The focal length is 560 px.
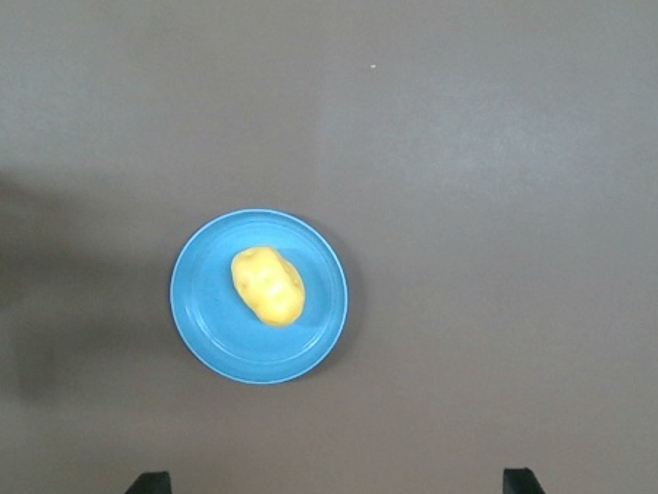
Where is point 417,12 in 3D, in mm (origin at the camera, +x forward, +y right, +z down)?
(607, 96, -251)

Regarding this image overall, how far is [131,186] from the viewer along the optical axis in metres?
0.654

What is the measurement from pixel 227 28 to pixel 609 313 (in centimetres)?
53.1

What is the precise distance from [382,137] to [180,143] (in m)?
0.224

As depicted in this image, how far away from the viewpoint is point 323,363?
25.77 inches

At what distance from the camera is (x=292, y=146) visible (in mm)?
633

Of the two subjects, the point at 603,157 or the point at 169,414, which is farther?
the point at 169,414

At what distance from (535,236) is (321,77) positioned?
294 mm

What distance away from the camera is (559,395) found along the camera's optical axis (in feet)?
2.074

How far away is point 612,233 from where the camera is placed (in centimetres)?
60.9

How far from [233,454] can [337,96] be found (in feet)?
1.427

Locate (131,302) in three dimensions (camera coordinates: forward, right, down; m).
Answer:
(0.668, -0.227, 0.066)

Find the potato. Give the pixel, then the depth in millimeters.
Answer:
(269, 286), 600 millimeters

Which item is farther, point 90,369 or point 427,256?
point 90,369

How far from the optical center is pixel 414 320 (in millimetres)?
640

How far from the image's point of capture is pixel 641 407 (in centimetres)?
62.4

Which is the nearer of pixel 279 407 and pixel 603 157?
pixel 603 157

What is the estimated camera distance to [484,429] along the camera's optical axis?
64.5cm
